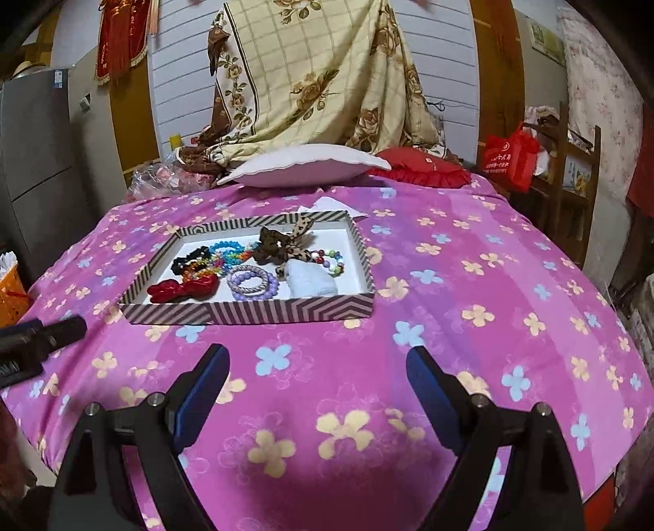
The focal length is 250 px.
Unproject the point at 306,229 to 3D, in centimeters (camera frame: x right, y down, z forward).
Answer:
(-1.4, -7.8, 38.8)

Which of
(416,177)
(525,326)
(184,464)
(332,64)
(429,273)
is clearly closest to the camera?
(184,464)

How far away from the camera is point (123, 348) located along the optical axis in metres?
0.241

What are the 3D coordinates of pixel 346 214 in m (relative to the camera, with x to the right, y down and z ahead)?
(0.054, -0.114, 0.424)

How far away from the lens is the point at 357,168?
22.75 inches

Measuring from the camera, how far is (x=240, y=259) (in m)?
0.377

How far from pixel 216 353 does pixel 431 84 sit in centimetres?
137.6

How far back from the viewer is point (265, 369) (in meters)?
0.224

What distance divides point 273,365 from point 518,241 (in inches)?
20.79

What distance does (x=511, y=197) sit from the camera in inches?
31.62

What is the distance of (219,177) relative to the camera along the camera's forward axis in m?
0.924

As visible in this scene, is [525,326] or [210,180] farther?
[210,180]

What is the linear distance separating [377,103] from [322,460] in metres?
1.117

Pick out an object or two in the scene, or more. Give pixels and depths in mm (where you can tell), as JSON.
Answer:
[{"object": "purple bead bracelet", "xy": [252, 283]}, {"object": "red bow", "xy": [182, 289], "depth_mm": 301}, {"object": "striped tray", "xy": [254, 314], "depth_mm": 260}, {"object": "brown leopard scrunchie", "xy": [282, 241], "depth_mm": 366}, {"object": "pink flowered sheet", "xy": [449, 294], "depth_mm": 291}]

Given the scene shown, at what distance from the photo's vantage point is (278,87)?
83.8cm

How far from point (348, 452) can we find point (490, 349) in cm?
18.2

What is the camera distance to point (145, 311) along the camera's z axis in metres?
0.259

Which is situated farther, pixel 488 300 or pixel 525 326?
pixel 488 300
